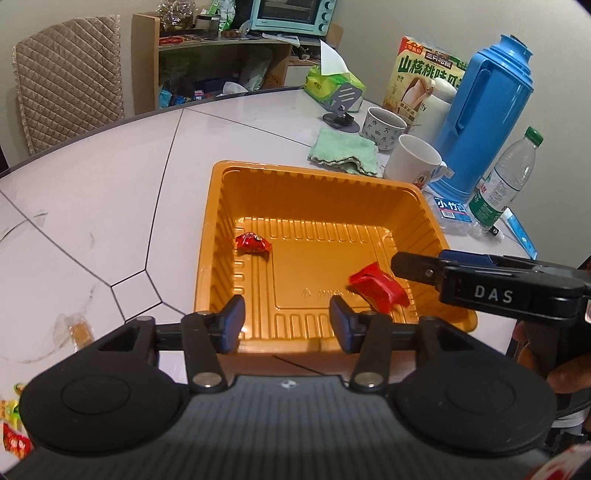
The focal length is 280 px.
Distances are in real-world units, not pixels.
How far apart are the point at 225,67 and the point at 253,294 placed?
4.476ft

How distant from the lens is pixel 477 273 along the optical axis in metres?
0.12

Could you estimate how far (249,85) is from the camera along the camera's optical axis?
1162 mm

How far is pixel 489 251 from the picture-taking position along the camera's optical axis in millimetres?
413

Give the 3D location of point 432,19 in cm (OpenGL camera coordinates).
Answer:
(57.3, 85.4, -73.1)

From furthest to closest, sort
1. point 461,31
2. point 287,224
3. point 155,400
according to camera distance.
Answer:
point 461,31 > point 287,224 > point 155,400

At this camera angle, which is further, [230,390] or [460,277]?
[460,277]

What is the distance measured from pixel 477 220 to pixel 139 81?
4.091 feet

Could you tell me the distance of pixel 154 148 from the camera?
0.40 m

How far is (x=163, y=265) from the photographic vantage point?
0.906 feet

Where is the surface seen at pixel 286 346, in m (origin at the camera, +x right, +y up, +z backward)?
(-0.002, -0.079, -0.184)

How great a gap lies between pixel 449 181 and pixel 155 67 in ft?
2.98

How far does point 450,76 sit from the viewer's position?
0.48 m

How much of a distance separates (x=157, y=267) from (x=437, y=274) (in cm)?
26.4

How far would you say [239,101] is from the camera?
560mm

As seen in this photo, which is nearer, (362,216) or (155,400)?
(155,400)

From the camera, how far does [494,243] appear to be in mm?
432

